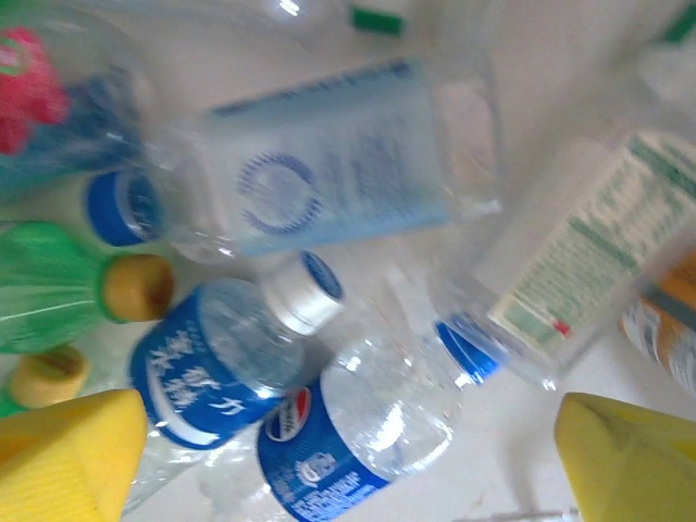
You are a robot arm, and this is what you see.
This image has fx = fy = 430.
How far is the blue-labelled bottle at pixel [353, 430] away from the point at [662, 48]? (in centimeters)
Approximately 19.5 cm.
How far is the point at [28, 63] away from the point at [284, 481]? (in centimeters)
Approximately 18.8 cm.
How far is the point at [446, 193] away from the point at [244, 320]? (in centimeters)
Approximately 9.5 cm.
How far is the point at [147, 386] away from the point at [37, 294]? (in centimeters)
Approximately 6.2 cm.
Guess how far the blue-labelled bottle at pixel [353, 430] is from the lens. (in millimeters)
174 mm from the camera.
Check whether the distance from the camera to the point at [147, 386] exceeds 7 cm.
Yes.
